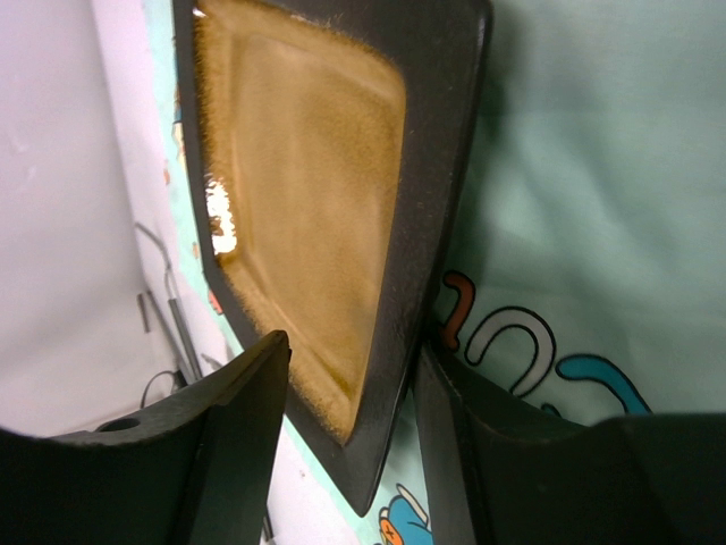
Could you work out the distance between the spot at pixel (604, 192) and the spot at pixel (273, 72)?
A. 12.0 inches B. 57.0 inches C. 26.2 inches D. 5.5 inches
D. 5.5 inches
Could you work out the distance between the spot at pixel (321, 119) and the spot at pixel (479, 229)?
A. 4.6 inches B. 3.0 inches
B. 3.0 inches
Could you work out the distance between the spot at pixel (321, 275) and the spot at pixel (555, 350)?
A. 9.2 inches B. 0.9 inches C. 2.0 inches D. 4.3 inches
D. 4.3 inches
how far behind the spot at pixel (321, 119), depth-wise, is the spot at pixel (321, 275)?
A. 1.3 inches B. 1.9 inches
A. 1.3 inches
